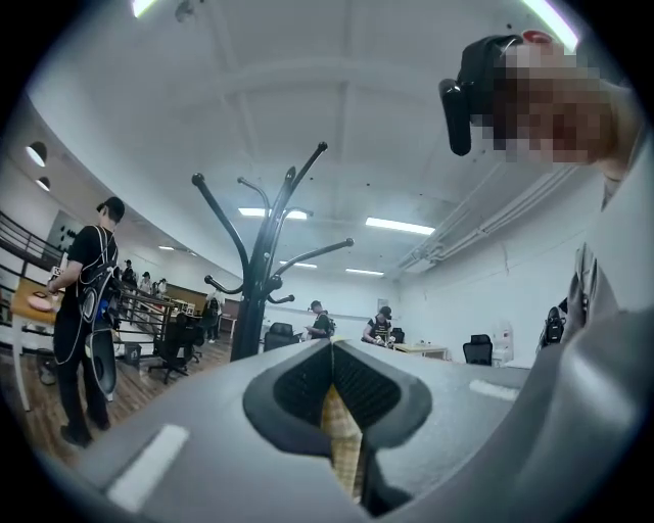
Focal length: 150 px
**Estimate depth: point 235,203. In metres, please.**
That's 3.126 metres.

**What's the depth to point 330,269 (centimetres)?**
Looks like 550.0 centimetres.

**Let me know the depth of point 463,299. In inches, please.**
About 101.4 inches from the camera.

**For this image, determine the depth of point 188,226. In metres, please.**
Somewhere near 2.326 metres.

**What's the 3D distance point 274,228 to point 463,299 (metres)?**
Roughly 3.794 metres in a straight line.

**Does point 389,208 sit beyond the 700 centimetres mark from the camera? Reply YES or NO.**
NO.

